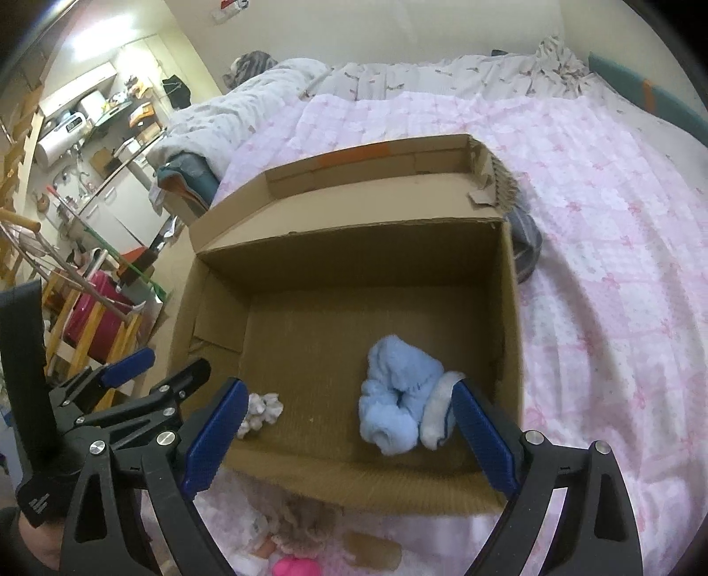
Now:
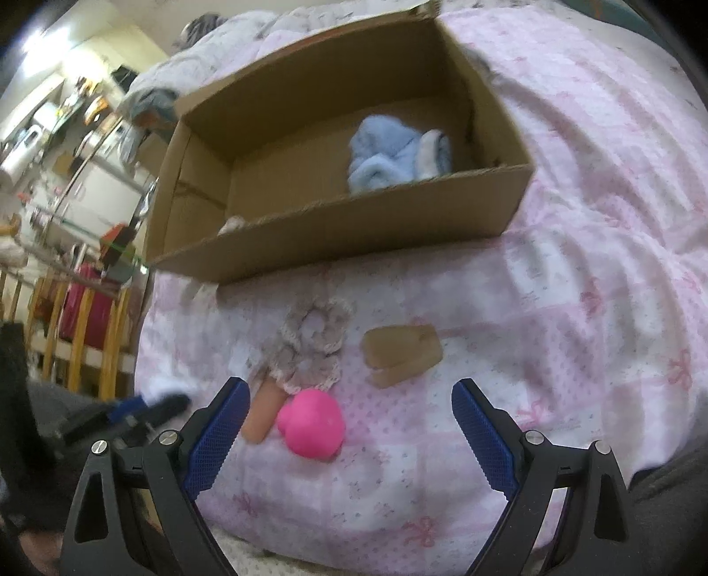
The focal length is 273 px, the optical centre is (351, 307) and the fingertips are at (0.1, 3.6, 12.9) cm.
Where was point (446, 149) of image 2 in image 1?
[456, 402]
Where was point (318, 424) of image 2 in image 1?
out of view
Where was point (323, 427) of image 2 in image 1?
out of view
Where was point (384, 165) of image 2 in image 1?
[391, 427]
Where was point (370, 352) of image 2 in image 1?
[348, 543]
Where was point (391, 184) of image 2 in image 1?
[393, 451]
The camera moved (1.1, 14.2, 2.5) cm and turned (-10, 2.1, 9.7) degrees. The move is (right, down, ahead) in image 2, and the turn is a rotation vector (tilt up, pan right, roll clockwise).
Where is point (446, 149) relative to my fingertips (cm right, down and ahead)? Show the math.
Same point in image 1: (456, 402)
Lens distortion: too large to triangulate
Depth ≈ 17.0 cm
Right of the camera ≈ 7.0 cm
Down from the camera ≈ -11.8 cm
Offset = (right, down, depth) − fingertips = (7.0, -11.8, 17.0) − (0.1, 3.6, 12.9) = (6.9, -15.4, 4.1) cm
Between the fingers? no
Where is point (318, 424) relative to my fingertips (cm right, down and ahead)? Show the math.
Same point in image 1: out of view, so can't triangulate
Depth ≈ 14.3 cm
Right of the camera ≈ -1.9 cm
Down from the camera ≈ 6.6 cm
Offset = (right, down, depth) − fingertips = (-1.9, 6.6, 14.3) − (0.1, 3.6, 12.9) = (-2.0, 3.0, 1.4) cm
Between the fingers? no
